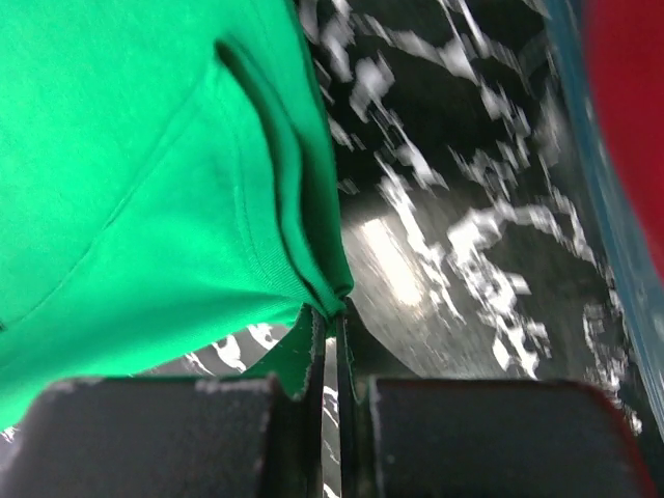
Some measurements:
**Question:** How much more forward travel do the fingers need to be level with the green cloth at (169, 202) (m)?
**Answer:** ~0.075 m.

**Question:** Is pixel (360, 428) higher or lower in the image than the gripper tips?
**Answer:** Lower.

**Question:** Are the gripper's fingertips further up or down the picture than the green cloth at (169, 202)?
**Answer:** Down.

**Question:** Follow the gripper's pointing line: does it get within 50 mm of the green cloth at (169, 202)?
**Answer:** Nope.

